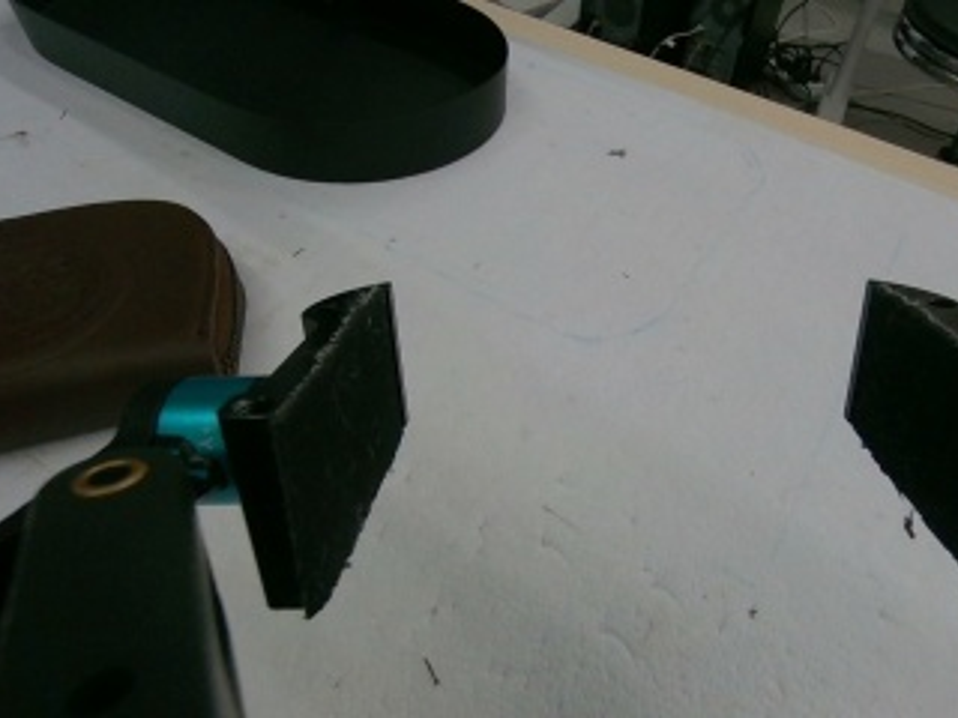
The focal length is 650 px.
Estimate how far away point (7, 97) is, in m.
0.318
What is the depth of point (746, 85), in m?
1.714
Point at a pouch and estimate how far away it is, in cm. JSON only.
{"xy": [73, 318], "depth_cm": 19.3}
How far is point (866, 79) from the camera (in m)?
1.923
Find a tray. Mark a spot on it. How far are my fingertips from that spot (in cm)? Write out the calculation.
Where the fingertips would meet: pixel (625, 396), depth ≈ 11.2 cm
Tray: pixel (282, 91), depth ≈ 34.3 cm
Forward = object depth − fingertip depth = 34.3 − 11.2 = 23.1 cm
Right of the fingertips ≈ -16.3 cm
Down from the fingertips ≈ -14.8 cm
Distance = √(forward² + right² + down²) = √(23.1² + (-16.3)² + (-14.8)²) = 31.9 cm
